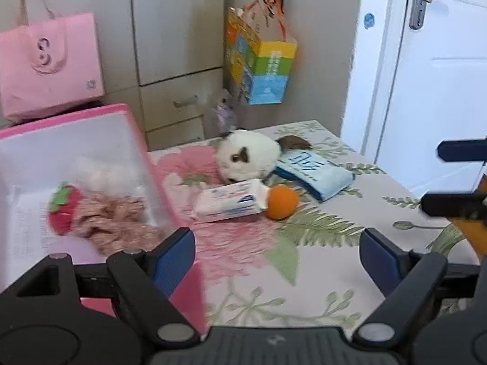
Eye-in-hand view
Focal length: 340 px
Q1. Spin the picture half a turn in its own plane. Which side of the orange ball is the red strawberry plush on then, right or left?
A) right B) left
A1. A

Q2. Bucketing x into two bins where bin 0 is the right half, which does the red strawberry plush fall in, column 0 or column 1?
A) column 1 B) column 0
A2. A

